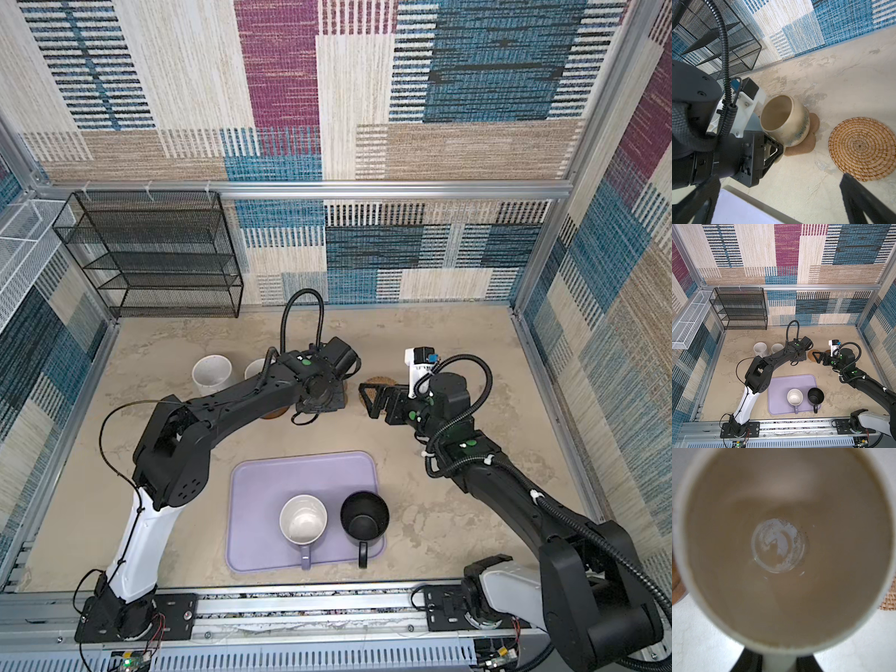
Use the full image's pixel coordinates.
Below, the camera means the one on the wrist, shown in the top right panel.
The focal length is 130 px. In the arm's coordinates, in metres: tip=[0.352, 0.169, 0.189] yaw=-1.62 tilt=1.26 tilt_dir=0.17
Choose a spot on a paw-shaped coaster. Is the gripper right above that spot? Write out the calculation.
Paw-shaped coaster: pixel (806, 144)
Spot straight below the gripper: (838, 207)
Error right in the picture ≈ -0.036 m
Error up in the picture ≈ 0.107 m
Picture right, in the arm's axes = (cos(yaw), sin(yaw)) = (cos(-1.62), sin(-1.62)) = (-0.049, -0.999)
Picture up, in the arm's axes = (-sin(yaw), cos(yaw)) = (0.999, -0.049)
Move = error right × picture right + error up × picture up = -0.036 × (-0.049, -0.999) + 0.107 × (0.999, -0.049) = (0.109, 0.031) m
Goal = tip + move = (0.352, 0.169) + (0.109, 0.031) = (0.461, 0.200) m
Length of the move = √(0.109² + 0.031²) = 0.113 m
Lined up (within 0.02 m)? 0.113 ≥ 0.02, so no
